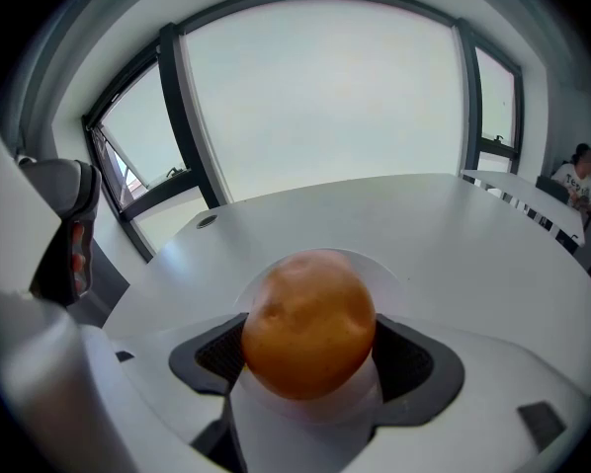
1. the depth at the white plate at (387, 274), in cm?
13.5
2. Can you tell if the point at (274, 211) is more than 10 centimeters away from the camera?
yes
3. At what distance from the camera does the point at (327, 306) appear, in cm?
6.0
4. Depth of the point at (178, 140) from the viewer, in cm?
53.7
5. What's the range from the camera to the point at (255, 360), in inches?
2.3
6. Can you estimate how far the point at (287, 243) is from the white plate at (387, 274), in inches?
5.6
